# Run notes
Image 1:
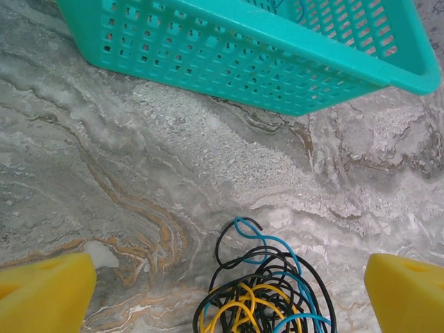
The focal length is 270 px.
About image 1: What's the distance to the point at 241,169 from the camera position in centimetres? 21.5cm
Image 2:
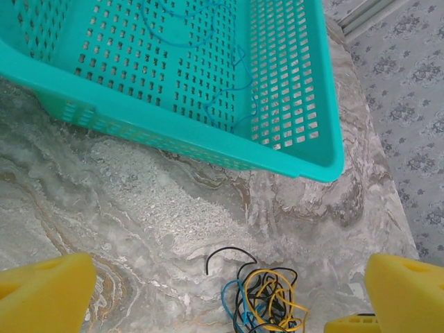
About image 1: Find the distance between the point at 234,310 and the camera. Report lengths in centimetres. 15.4cm
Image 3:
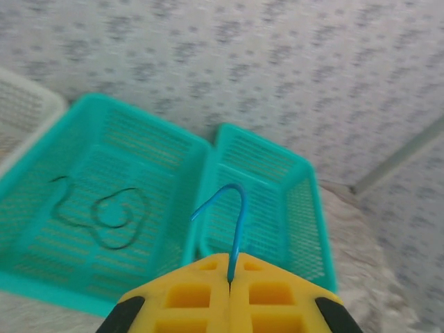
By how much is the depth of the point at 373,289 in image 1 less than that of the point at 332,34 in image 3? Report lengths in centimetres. 42.9cm
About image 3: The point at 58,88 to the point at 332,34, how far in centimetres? 53.6cm
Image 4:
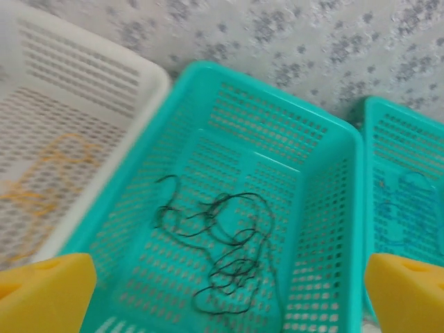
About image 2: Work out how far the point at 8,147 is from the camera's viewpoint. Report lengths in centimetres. 18.8cm
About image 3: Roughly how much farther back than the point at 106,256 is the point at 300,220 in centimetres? 18.3cm
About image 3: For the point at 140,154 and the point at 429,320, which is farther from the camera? the point at 429,320
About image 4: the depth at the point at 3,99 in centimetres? 37.5cm
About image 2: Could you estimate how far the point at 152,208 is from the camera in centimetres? 23.5cm
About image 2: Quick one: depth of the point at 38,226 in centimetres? 18.5cm
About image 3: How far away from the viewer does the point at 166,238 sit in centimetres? 47.9cm
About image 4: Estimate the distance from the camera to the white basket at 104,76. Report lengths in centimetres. 36.7cm
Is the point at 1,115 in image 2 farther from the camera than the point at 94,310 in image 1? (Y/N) Y
